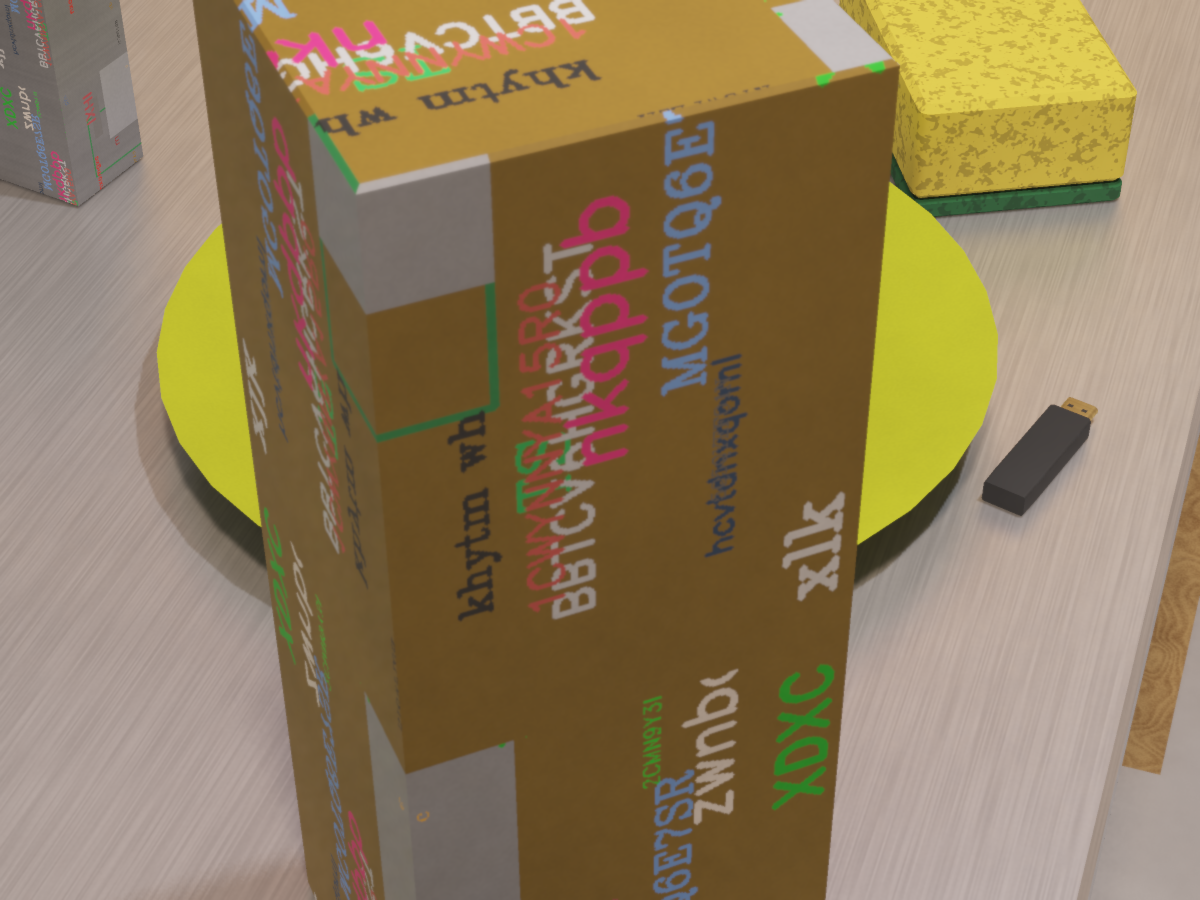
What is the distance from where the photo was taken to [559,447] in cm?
31.3

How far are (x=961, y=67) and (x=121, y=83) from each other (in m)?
0.229

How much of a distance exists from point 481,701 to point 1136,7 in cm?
46.4

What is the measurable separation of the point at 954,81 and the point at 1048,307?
0.067m

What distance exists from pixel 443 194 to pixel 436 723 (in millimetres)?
89

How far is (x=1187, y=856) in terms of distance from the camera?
1249 mm

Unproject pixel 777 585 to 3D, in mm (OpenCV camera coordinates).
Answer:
(26, 20, 348)

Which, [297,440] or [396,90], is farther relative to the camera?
[297,440]

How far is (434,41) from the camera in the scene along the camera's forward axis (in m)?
0.300

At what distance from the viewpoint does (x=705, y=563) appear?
33.8cm

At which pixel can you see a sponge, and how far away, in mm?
(1002,103), 619 mm

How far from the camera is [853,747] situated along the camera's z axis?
490mm

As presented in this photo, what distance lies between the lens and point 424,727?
1.100ft

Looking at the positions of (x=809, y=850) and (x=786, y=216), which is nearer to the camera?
(x=786, y=216)

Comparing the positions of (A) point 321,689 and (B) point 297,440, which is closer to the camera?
(B) point 297,440

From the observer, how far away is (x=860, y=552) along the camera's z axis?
1.759 feet

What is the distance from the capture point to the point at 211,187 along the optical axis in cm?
65.2

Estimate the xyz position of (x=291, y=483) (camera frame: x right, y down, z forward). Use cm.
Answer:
(-4.8, 0.5, 36.4)
